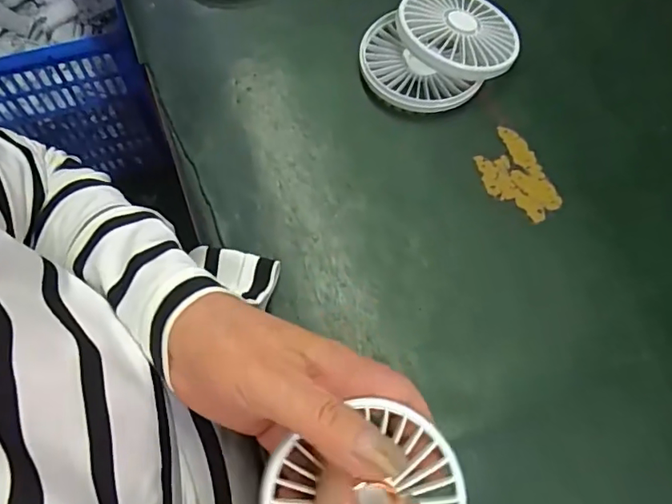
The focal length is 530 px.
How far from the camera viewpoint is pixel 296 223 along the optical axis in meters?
0.341

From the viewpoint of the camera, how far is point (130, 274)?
0.259 metres

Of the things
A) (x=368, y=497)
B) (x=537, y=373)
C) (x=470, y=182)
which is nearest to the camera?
(x=368, y=497)

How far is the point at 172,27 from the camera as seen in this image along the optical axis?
390 mm

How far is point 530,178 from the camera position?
361 millimetres

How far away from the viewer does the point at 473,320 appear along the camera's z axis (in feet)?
1.049

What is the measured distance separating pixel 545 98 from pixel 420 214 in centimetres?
13.0

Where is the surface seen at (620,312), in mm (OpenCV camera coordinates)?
(165, 35, 331)

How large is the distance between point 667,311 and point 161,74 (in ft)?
1.191

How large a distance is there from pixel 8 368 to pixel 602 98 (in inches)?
15.68

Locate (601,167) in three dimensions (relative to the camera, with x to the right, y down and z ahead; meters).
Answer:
(0.174, -0.056, 0.368)

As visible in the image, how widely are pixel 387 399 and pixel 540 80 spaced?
0.269 metres

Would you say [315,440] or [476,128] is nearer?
[315,440]

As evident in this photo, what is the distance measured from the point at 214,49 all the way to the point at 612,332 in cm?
32.5

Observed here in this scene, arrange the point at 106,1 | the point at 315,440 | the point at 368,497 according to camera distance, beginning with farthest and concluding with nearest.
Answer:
the point at 106,1
the point at 368,497
the point at 315,440

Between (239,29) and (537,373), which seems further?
(239,29)

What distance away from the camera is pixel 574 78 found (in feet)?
1.295

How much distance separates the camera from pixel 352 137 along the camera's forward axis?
369mm

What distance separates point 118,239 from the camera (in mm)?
279

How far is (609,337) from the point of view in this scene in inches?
12.70

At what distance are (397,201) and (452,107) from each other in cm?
8.1

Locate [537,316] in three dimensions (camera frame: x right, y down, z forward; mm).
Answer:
(116, 37, 322)

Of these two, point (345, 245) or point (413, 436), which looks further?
point (345, 245)
